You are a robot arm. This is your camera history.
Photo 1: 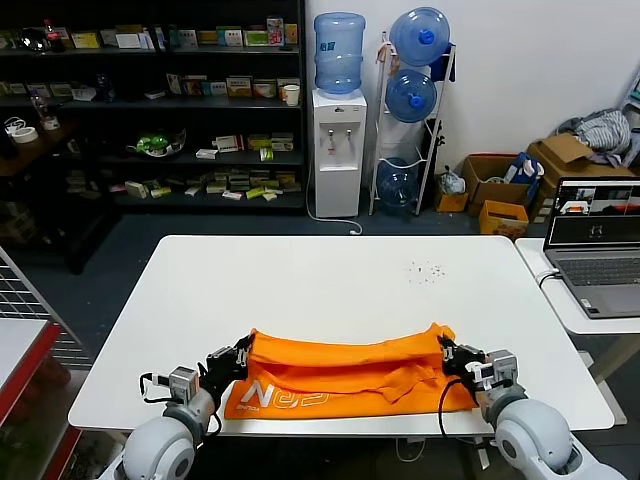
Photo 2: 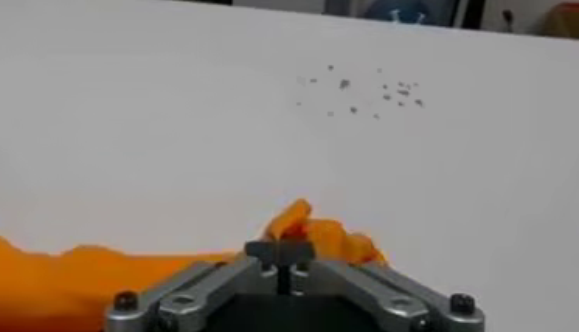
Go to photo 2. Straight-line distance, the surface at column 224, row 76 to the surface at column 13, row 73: 0.200 m.
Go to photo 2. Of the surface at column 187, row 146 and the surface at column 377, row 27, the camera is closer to the surface at column 187, row 146.
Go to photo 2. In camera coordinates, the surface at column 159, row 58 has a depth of 0.499 m.
